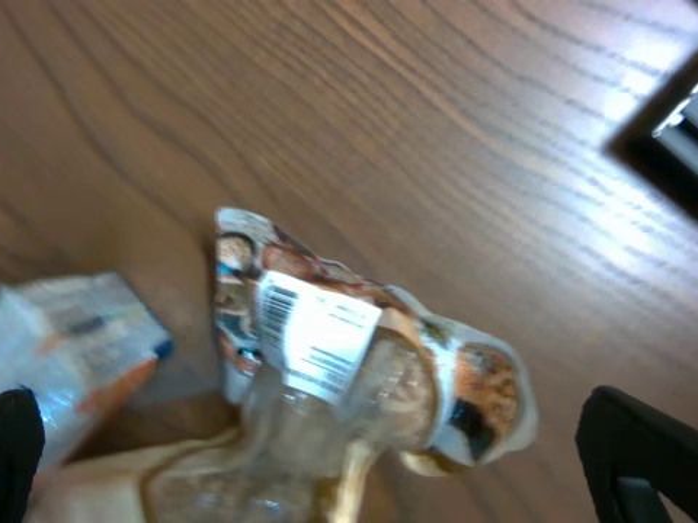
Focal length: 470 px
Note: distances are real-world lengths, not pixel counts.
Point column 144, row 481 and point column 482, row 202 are 18.7 cm apart.
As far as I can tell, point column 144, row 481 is 18.9 cm from the camera.
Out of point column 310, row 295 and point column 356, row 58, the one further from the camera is point column 356, row 58.
